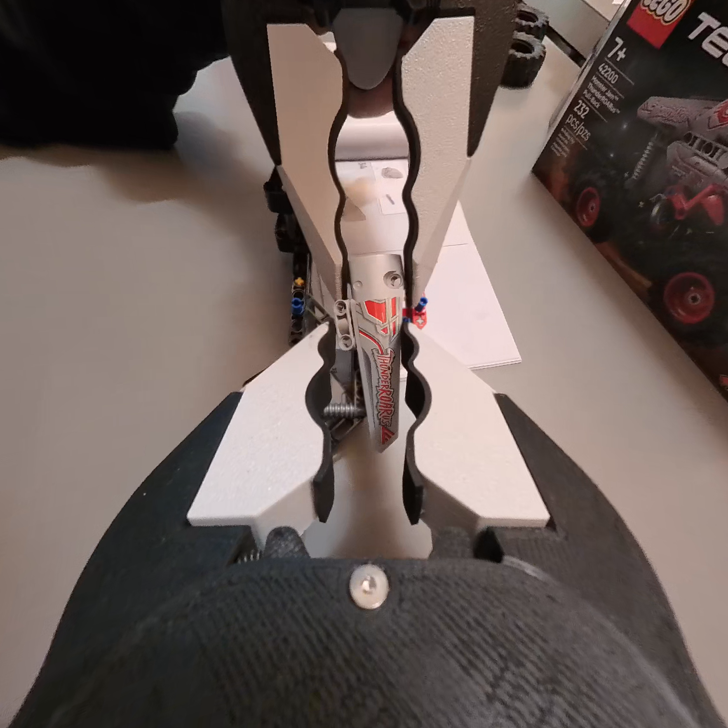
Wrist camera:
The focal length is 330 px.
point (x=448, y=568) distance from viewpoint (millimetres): 52
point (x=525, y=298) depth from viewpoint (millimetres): 236
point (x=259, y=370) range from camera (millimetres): 201
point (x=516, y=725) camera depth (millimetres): 39
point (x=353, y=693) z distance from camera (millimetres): 41
